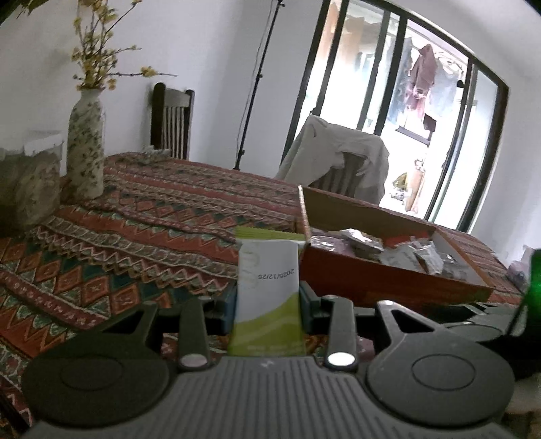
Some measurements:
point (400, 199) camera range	3.764 metres.
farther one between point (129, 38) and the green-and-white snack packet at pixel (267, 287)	Point (129, 38).
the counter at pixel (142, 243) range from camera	0.300 metres.
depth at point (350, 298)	0.277 metres.
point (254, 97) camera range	1.601 metres.
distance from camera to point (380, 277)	0.261 metres.
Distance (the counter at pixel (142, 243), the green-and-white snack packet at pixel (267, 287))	0.242 metres.
